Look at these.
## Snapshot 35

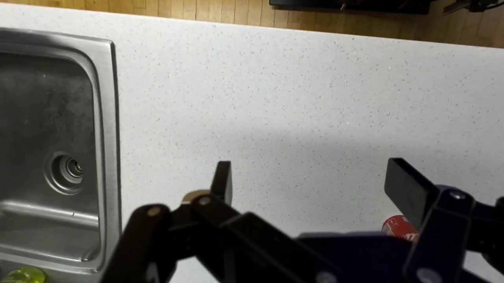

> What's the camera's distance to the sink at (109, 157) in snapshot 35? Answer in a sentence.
The sink at (109, 157) in snapshot 35 has a depth from the camera of 20.9 inches.
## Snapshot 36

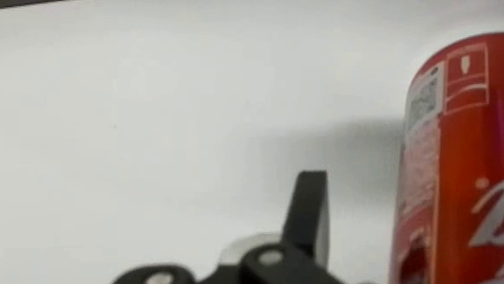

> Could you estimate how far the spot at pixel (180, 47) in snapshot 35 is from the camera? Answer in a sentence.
Seen from the camera, the spot at pixel (180, 47) in snapshot 35 lies at a depth of 18.3 inches.
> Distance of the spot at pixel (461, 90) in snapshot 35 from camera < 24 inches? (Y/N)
Y
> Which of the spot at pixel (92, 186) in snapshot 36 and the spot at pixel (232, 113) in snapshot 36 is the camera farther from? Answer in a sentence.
Depth comparison of the spot at pixel (92, 186) in snapshot 36 and the spot at pixel (232, 113) in snapshot 36: the farther is the spot at pixel (92, 186) in snapshot 36.
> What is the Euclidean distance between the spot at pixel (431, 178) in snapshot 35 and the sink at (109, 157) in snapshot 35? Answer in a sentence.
In the real scene, the spot at pixel (431, 178) in snapshot 35 and the sink at (109, 157) in snapshot 35 are separated by 22.0 inches, point to point.
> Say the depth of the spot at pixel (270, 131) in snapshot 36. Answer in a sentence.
Looking through the camera, the spot at pixel (270, 131) in snapshot 36 is about 8.6 inches away.
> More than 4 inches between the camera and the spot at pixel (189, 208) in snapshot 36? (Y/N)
Y
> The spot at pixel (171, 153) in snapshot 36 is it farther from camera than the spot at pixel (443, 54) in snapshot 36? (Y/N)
Y
